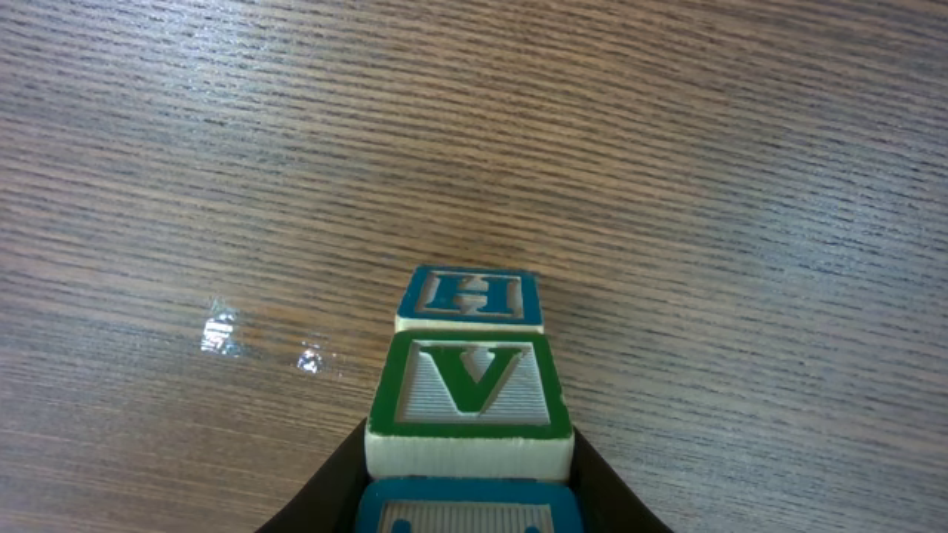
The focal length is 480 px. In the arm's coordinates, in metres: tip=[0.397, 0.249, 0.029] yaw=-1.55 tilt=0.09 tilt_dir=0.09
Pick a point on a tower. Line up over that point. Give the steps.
Tower: pixel (468, 388)
Spot straight below the gripper: (470, 347)
Error right in the image ≈ 0.000 m
Error up in the image ≈ 0.019 m (measured parallel to the ground, though from here the point appears below the landing spot)
Image right, in the arm's axes = (cos(yaw), sin(yaw)) = (cos(-1.55), sin(-1.55)) = (0.021, -1.000)
Image up, in the arm's axes = (-sin(yaw), cos(yaw)) = (1.000, 0.021)
Move = error right × image right + error up × image up = 0.000 × (0.021, -1.000) + 0.019 × (1.000, 0.021) = (0.019, 0.000) m
New position = tip + move = (0.397, 0.249) + (0.019, 0.000) = (0.416, 0.249) m
Distance to move = √(0.019² + 0.000²) = 0.019 m
Lined up already (within 0.02 m)? 0.019 < 0.02, so yes
